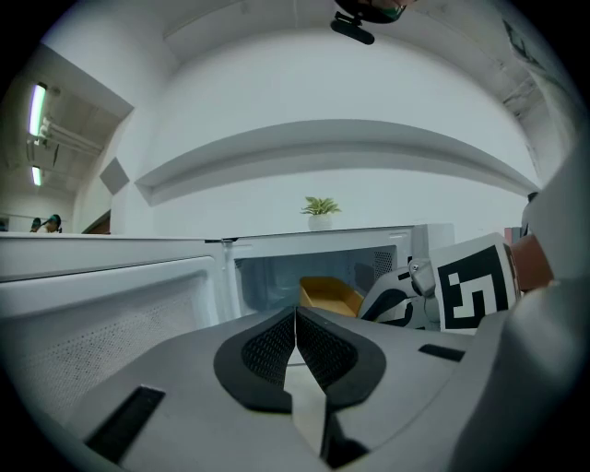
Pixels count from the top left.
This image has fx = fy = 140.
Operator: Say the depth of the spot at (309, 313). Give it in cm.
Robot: I'd estimate 9.3 centimeters.
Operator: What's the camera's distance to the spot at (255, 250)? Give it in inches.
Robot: That's 8.2 inches.
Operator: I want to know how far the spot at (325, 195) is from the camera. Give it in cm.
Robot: The camera is 62.2 centimeters from the spot at (325, 195).
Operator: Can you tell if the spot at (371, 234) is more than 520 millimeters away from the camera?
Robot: No.
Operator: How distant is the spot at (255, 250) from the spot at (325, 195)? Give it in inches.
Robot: Roughly 20.0 inches.
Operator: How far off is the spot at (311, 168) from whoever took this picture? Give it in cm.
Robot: It's roughly 63.1 centimeters from the lens.
